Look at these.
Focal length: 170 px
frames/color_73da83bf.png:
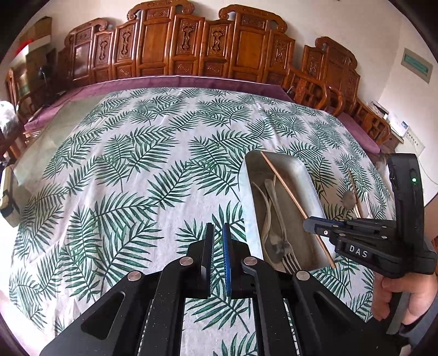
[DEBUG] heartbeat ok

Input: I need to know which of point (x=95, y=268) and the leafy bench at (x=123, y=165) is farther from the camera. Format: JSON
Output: {"result": "leafy bench at (x=123, y=165)"}
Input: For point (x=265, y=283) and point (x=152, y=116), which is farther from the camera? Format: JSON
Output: {"result": "point (x=152, y=116)"}
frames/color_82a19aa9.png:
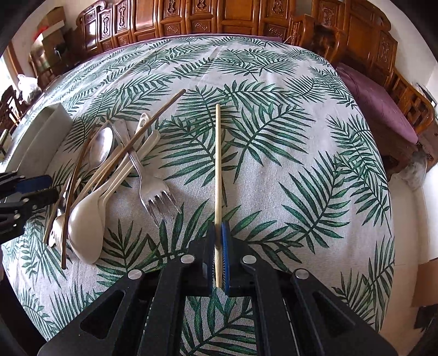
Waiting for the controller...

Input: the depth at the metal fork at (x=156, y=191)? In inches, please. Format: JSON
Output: {"result_in": 5.8}
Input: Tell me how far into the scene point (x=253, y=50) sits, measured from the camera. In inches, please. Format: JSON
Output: {"result_in": 12.2}
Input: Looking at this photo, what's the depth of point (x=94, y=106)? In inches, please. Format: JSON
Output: {"result_in": 9.0}
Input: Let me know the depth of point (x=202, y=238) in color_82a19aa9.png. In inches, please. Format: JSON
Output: {"result_in": 4.0}
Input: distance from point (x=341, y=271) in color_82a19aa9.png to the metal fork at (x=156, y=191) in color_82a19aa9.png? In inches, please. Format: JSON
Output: {"result_in": 7.3}
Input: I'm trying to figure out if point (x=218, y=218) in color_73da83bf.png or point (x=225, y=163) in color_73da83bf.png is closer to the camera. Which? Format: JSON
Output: {"result": "point (x=218, y=218) in color_73da83bf.png"}
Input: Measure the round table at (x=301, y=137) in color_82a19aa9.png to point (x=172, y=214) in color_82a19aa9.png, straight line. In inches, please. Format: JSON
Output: {"result_in": 6.4}
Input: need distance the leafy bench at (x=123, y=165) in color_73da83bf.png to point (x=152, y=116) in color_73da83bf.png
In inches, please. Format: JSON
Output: {"result_in": 7.6}
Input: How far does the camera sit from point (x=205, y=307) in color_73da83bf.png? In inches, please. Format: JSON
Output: {"result_in": 7.0}
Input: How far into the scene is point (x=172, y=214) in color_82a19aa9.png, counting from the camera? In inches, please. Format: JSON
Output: {"result_in": 5.4}
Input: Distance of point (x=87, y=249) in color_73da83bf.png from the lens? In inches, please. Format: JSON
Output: {"result_in": 7.5}
